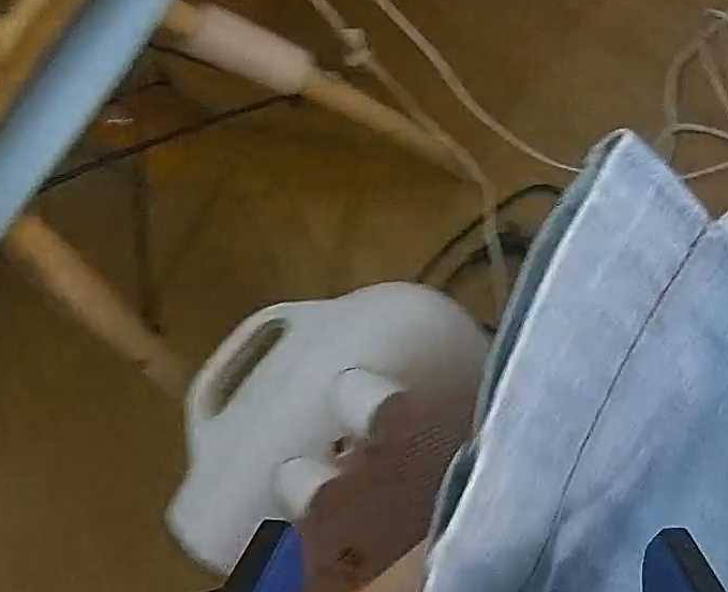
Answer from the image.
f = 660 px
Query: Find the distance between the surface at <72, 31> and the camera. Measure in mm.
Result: Around 293 mm.
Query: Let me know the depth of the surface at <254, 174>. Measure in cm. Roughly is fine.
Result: I'd estimate 89 cm.
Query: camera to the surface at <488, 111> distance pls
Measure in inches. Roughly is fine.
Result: It's about 28 in away.
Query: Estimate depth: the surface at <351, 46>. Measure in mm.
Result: I'd estimate 849 mm.
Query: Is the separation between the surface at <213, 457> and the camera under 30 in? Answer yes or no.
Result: yes
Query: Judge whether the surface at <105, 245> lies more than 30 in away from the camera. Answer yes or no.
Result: yes
